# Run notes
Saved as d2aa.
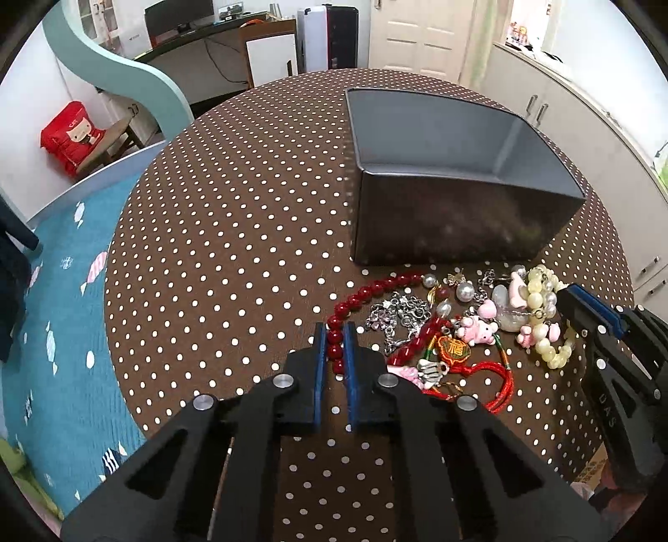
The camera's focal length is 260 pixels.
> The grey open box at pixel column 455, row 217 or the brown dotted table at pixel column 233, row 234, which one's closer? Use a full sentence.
Of the brown dotted table at pixel column 233, row 234 and the grey open box at pixel column 455, row 217, the camera is closer to the grey open box.
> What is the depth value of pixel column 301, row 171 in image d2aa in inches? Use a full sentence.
The image puts pixel column 301, row 171 in image d2aa at a depth of 8 inches.
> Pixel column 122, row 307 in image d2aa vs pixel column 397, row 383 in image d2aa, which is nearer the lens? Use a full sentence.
Between pixel column 397, row 383 in image d2aa and pixel column 122, row 307 in image d2aa, the nearer to the camera turns out to be pixel column 397, row 383 in image d2aa.
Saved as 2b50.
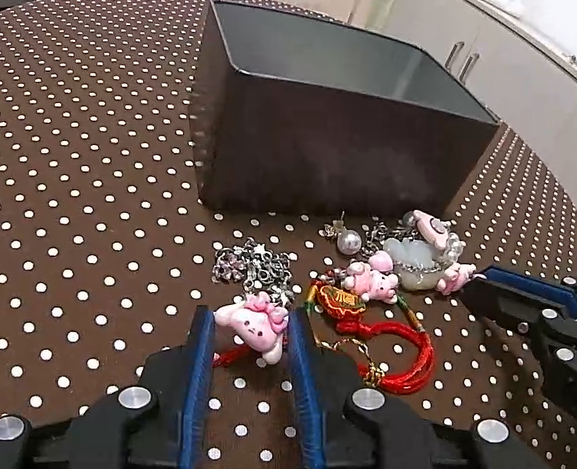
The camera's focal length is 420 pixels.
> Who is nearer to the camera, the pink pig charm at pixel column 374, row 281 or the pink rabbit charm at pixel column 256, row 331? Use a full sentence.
Comparing the pink pig charm at pixel column 374, row 281 and the pink rabbit charm at pixel column 256, row 331, the smaller distance from the camera belongs to the pink rabbit charm.
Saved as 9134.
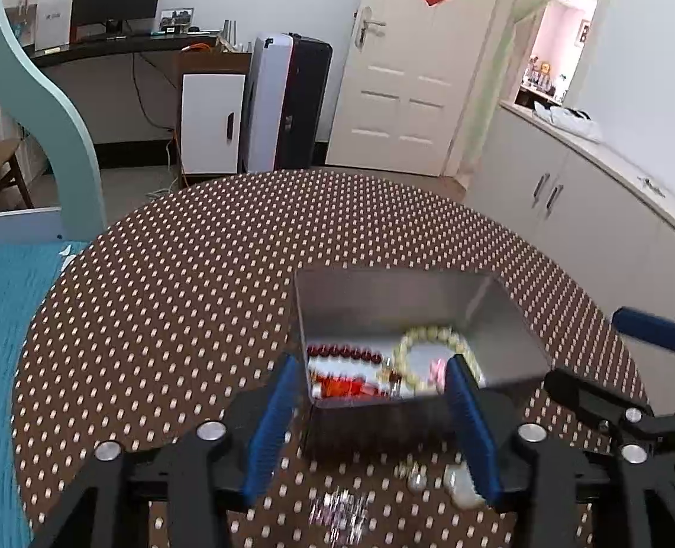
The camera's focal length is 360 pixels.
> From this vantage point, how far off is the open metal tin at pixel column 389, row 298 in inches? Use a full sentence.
The distance from the camera to the open metal tin at pixel column 389, row 298 comes out to 10 inches.
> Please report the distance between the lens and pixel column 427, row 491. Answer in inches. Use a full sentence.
Pixel column 427, row 491 lies at roughly 7 inches from the camera.
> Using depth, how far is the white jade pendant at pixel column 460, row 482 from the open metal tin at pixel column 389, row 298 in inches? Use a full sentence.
From the white jade pendant at pixel column 460, row 482 to the open metal tin at pixel column 389, row 298 it is 5 inches.
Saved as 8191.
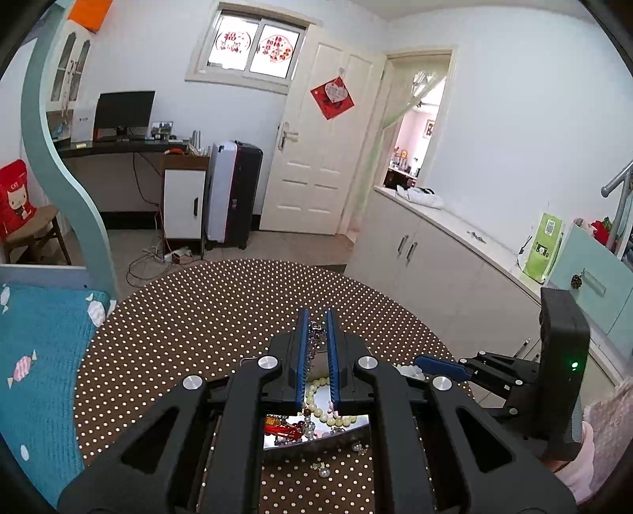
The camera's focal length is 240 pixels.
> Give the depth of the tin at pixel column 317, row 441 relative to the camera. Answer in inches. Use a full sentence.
The camera is separated from the tin at pixel column 317, row 441 by 6 inches.
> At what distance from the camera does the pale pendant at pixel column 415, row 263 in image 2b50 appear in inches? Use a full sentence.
In camera coordinates, the pale pendant at pixel column 415, row 263 in image 2b50 has a depth of 8 inches.
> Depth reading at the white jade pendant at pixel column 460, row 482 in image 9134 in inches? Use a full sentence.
The camera depth at the white jade pendant at pixel column 460, row 482 in image 9134 is 7 inches.
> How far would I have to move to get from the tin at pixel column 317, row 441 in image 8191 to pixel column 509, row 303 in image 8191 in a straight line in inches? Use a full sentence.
The direct distance between the tin at pixel column 317, row 441 in image 8191 and pixel column 509, row 303 in image 8191 works out to 35 inches.
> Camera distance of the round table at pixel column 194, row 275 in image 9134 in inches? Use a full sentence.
The range from the camera to the round table at pixel column 194, row 275 in image 9134 is 12 inches.
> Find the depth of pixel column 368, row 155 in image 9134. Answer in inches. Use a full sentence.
As far as I can tell, pixel column 368, row 155 in image 9134 is 89 inches from the camera.
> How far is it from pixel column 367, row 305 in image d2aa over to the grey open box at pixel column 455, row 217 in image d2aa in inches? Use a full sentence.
From pixel column 367, row 305 in image d2aa to the grey open box at pixel column 455, row 217 in image d2aa it is 3 inches.
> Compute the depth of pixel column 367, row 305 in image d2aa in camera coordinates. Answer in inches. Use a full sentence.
From the lens, pixel column 367, row 305 in image d2aa is about 5 inches away.
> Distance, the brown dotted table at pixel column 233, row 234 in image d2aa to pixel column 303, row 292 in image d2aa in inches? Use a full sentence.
The segment joining the brown dotted table at pixel column 233, row 234 in image d2aa and pixel column 303, row 292 in image d2aa has a length of 3 inches.
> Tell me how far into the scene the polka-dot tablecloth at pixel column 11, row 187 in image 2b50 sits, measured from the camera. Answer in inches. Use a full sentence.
Seen from the camera, the polka-dot tablecloth at pixel column 11, row 187 in image 2b50 lies at a depth of 6 inches.
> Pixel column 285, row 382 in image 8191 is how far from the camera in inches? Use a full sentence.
The camera is separated from pixel column 285, row 382 in image 8191 by 3 inches.
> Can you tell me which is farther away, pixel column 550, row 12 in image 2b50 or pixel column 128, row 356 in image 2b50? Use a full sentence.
Out of pixel column 550, row 12 in image 2b50 and pixel column 128, row 356 in image 2b50, the one further from the camera is pixel column 550, row 12 in image 2b50.
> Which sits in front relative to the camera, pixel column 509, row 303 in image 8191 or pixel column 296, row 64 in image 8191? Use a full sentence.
For pixel column 509, row 303 in image 8191 versus pixel column 296, row 64 in image 8191, closer to the camera is pixel column 509, row 303 in image 8191.
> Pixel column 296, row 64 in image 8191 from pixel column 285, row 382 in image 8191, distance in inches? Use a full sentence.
The Euclidean distance from pixel column 296, row 64 in image 8191 to pixel column 285, row 382 in image 8191 measures 88 inches.
